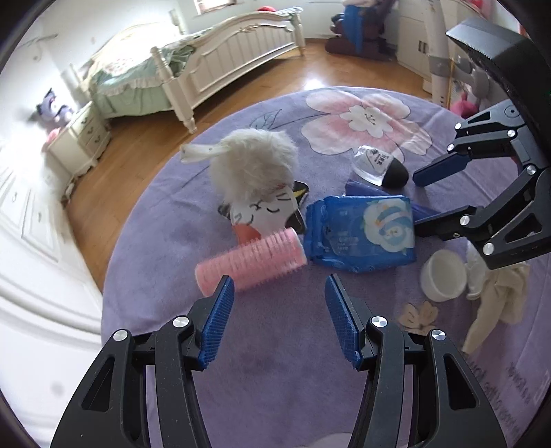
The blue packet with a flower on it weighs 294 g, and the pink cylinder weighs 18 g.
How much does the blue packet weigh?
294 g

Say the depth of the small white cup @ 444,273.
0.112 meters

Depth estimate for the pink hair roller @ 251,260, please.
0.129 meters

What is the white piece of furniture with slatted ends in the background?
A bed

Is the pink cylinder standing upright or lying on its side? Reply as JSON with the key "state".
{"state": "lying on its side"}

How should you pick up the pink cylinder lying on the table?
Close your fingers gently across its narrow sides so it doesn't roll away or get crushed.

